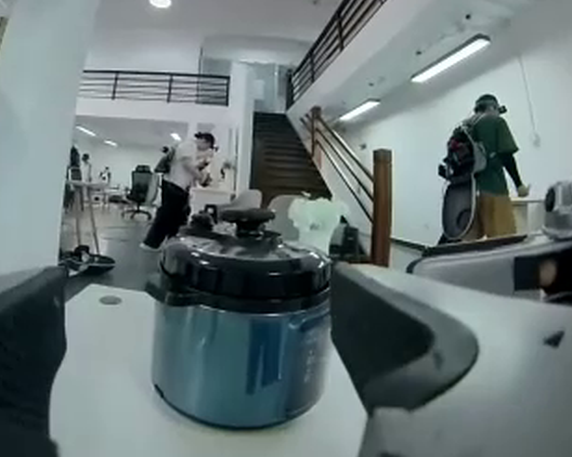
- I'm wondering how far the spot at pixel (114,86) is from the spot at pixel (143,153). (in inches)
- 73.7 inches
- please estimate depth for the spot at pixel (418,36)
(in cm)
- 261.0 centimeters
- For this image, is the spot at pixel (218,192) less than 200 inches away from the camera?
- yes
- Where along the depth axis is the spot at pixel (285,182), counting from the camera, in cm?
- 430.3 centimeters
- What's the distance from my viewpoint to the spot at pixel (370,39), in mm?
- 2950 millimeters
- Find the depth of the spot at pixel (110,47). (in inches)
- 196.0 inches
